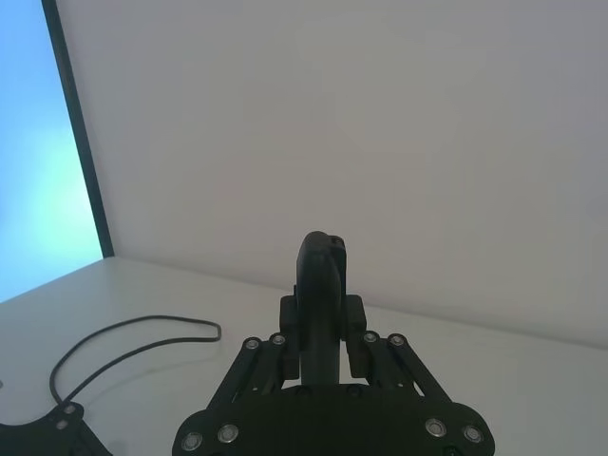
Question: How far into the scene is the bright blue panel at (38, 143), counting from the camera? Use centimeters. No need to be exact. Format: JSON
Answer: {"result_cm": 77}

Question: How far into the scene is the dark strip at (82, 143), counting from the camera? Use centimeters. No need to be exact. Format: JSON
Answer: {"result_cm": 73}

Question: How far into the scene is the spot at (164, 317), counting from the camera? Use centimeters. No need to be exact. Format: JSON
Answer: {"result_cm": 57}

